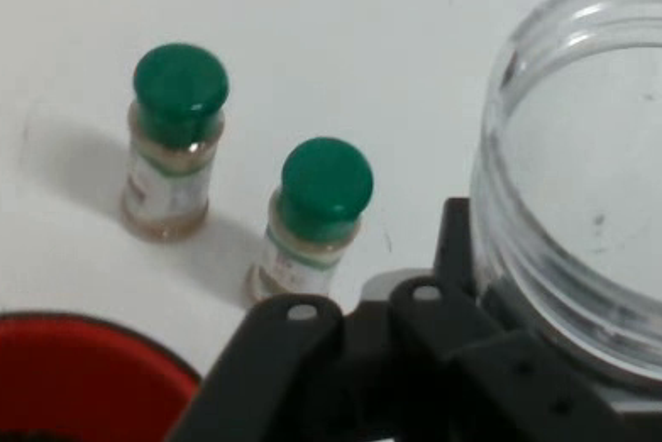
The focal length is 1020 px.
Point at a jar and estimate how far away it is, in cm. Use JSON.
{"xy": [182, 83], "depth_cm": 40.3}
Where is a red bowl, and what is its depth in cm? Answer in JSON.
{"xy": [83, 380], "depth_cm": 38.5}
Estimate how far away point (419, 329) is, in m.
0.13
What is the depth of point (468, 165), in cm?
55.1
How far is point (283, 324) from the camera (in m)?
0.14
